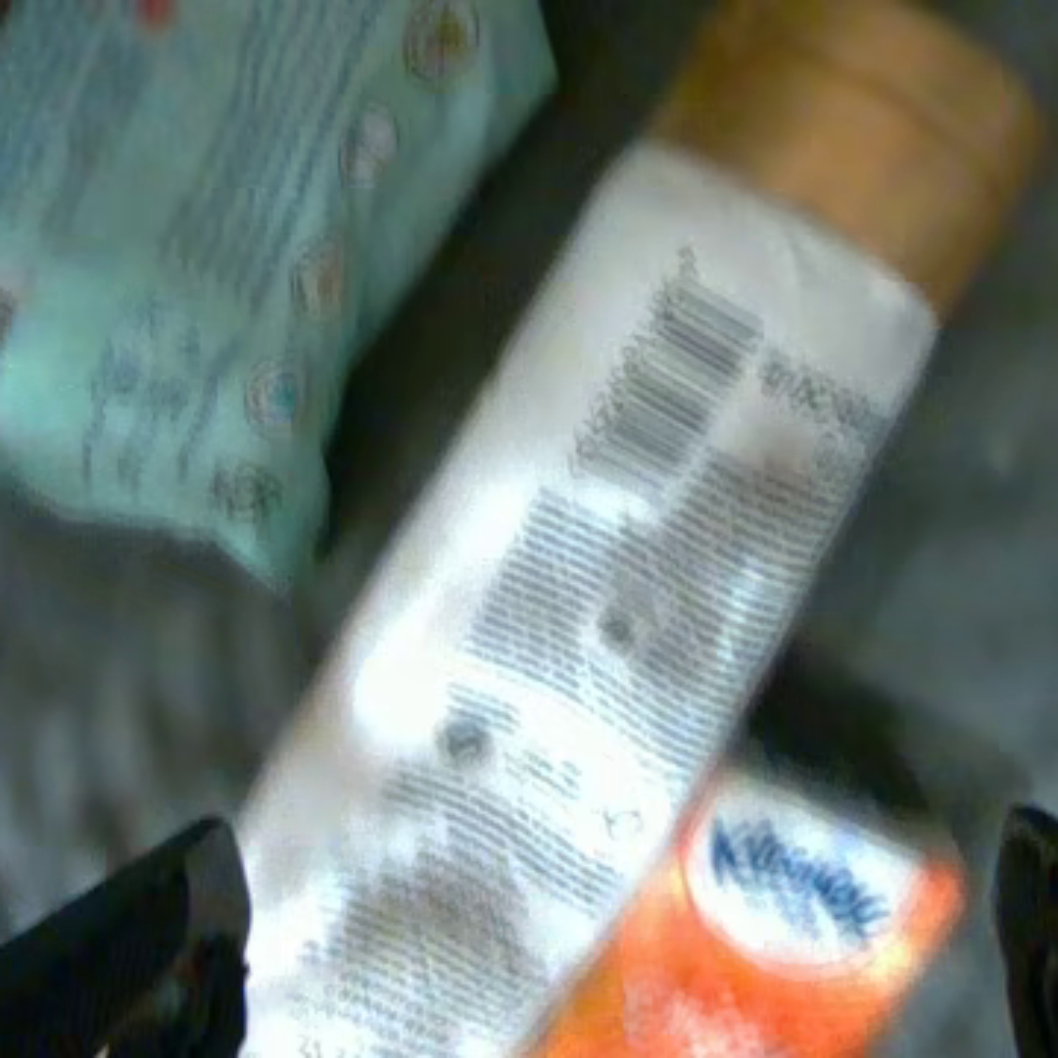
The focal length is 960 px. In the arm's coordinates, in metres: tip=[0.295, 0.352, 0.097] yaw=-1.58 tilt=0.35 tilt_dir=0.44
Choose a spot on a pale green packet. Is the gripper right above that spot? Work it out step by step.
Pale green packet: at (216, 160)
Where the gripper would land: (661, 740)
Error right in the picture ≈ -0.065 m
Error up in the picture ≈ 0.079 m
Picture right, in the arm's axes = (cos(yaw), sin(yaw)) = (cos(-1.58), sin(-1.58)) = (-0.009, -1.000)
Picture up, in the arm's axes = (-sin(yaw), cos(yaw)) = (1.000, -0.009)
Move = error right · picture right + error up · picture up = -0.065 · (-0.009, -1.000) + 0.079 · (1.000, -0.009) = (0.080, 0.064) m
New position = tip + move = (0.295, 0.352) + (0.080, 0.064) = (0.375, 0.416) m
Distance to move = √(0.080² + 0.064²) = 0.102 m
Lined up (within 0.02 m)? 0.102 ≥ 0.02, so no
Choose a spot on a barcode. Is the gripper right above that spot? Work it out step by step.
Barcode: at (677, 377)
Where the gripper would land: (661, 740)
Error right in the picture ≈ 0.003 m
Error up in the picture ≈ 0.049 m
Picture right, in the arm's axes = (cos(yaw), sin(yaw)) = (cos(-1.58), sin(-1.58)) = (-0.009, -1.000)
Picture up, in the arm's axes = (-sin(yaw), cos(yaw)) = (1.000, -0.009)
Move = error right · picture right + error up · picture up = 0.003 · (-0.009, -1.000) + 0.049 · (1.000, -0.009) = (0.049, -0.003) m
New position = tip + move = (0.295, 0.352) + (0.049, -0.003) = (0.344, 0.349) m
Distance to move = √(0.049² + (-0.003)²) = 0.049 m
Lined up (within 0.02 m)? 0.049 ≥ 0.02, so no
